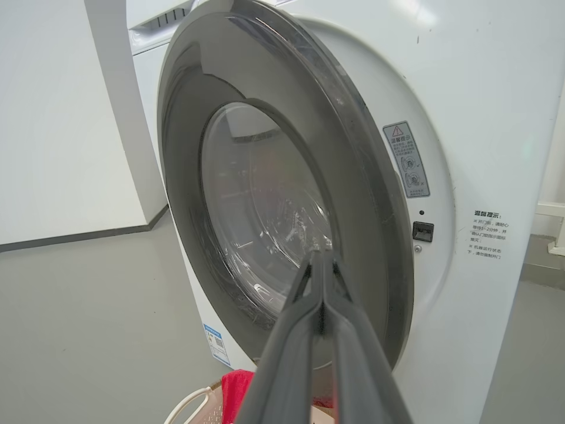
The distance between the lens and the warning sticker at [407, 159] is 0.30 m.
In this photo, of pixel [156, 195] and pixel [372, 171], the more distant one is pixel [156, 195].
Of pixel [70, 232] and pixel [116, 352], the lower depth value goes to pixel [116, 352].
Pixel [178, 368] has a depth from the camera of 0.75 m.
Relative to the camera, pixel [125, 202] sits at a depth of 1.80 m.
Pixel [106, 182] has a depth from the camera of 1.76 m.
